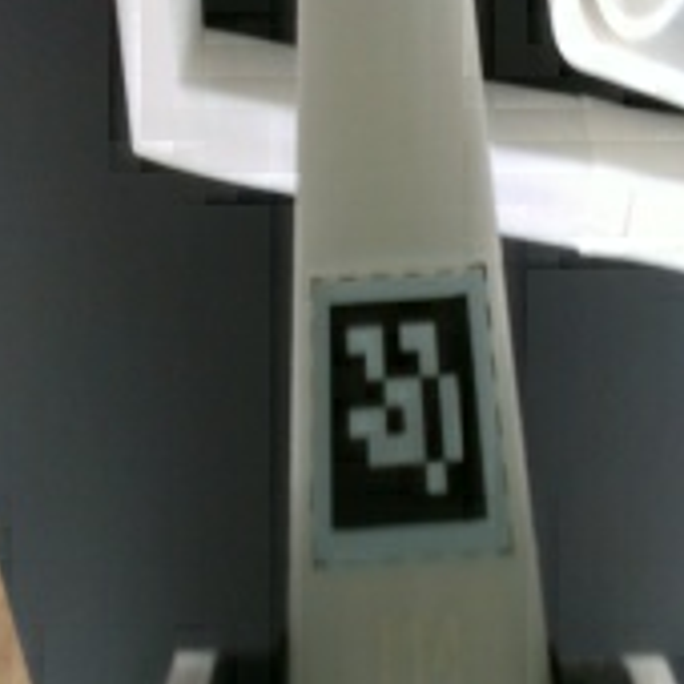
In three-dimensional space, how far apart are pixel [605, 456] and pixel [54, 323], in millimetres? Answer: Straight-line distance, pixel [605, 456] to pixel [54, 323]: 277 millimetres.
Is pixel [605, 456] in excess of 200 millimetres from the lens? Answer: yes
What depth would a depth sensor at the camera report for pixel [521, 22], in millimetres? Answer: Seen from the camera, pixel [521, 22] lies at a depth of 241 millimetres.
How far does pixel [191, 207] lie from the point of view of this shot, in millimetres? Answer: Relative to the camera, pixel [191, 207] sits at a depth of 292 millimetres.
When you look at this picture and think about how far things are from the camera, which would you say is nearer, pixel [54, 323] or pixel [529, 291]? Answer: In the comparison between pixel [54, 323] and pixel [529, 291], the closer to the camera is pixel [529, 291].
